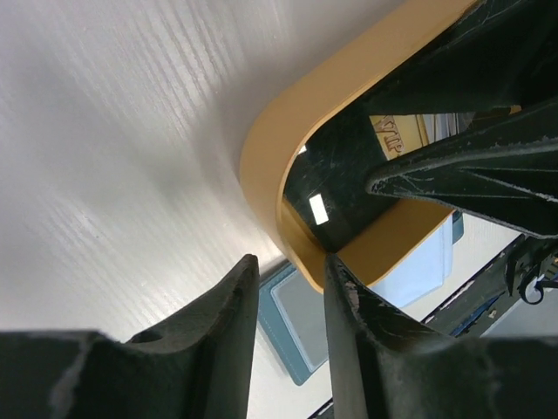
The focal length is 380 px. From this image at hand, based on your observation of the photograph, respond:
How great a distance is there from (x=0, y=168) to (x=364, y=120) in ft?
0.470

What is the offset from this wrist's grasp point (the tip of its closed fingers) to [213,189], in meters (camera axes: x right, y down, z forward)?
(-0.034, -0.028, 0.022)

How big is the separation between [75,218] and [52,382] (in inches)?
5.12

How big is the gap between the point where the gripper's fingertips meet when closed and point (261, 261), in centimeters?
5.8

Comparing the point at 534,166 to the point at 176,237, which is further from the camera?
the point at 176,237

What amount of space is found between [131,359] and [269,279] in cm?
17.5

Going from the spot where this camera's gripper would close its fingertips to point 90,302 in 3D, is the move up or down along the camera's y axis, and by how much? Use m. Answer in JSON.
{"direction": "down", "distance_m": 0.021}

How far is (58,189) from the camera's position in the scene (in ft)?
0.458

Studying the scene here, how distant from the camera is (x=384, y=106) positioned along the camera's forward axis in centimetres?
16.6

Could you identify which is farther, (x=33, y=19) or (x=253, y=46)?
(x=253, y=46)

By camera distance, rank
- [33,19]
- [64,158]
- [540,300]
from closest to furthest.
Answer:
1. [33,19]
2. [64,158]
3. [540,300]

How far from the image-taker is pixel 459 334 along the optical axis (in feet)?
1.275

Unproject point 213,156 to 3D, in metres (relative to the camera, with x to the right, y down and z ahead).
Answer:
(-0.028, -0.023, 0.164)

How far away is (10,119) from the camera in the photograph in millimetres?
123

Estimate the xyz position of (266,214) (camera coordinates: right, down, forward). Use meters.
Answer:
(-0.005, 0.002, 0.142)

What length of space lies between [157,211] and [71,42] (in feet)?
0.226

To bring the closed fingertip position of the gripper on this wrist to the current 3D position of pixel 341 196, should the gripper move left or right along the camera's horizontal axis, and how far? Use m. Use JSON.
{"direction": "right", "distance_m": 0.027}

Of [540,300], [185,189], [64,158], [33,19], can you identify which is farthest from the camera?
[540,300]

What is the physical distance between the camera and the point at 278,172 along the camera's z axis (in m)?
0.133

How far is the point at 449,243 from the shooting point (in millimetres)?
271

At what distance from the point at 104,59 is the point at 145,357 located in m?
0.118

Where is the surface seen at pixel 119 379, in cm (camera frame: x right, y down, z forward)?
(-1.5, 1.6, 3.5)

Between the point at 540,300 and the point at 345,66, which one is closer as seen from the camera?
the point at 345,66

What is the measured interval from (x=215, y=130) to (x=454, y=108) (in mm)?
105

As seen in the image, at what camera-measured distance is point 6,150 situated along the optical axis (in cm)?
12.6

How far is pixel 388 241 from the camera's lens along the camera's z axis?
198 mm

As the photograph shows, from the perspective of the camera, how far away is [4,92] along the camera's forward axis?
4.70 inches
